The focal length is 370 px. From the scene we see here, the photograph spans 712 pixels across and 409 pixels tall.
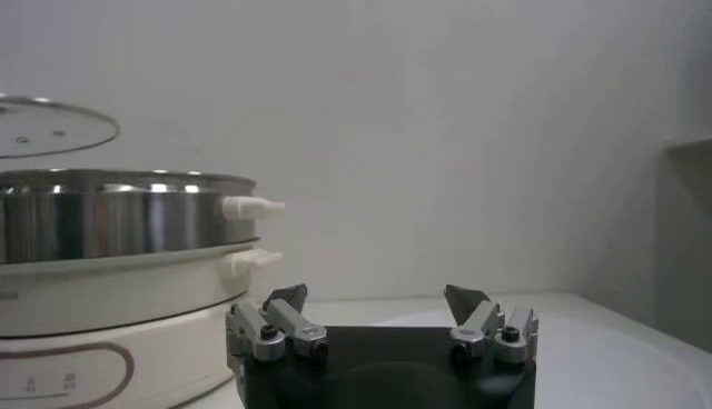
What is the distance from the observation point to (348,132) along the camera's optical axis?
0.742 meters

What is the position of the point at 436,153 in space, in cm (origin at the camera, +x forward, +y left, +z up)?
(73.6, -15.4, 10.5)

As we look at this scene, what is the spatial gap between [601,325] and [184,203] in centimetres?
55.9

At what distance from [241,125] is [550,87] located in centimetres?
63.1

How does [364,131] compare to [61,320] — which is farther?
[364,131]

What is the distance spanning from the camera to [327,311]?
2.169 ft

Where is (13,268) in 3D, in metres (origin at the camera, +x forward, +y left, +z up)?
(0.271, 0.260, -0.047)

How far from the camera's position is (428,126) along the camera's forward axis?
0.736 metres

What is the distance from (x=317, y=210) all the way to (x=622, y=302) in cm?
64.4

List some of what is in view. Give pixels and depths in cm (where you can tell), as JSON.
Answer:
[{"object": "steamer", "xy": [111, 218], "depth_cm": 29.5}, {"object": "raised cover", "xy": [50, 122]}]

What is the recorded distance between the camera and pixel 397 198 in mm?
738

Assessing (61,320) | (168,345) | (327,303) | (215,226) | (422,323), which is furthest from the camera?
(327,303)

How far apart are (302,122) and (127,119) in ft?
1.225

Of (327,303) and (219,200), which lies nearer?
(219,200)

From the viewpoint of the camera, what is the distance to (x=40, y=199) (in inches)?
11.04

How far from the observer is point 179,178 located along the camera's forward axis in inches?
13.07

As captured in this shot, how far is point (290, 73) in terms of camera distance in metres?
0.745

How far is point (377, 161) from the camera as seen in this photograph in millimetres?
740
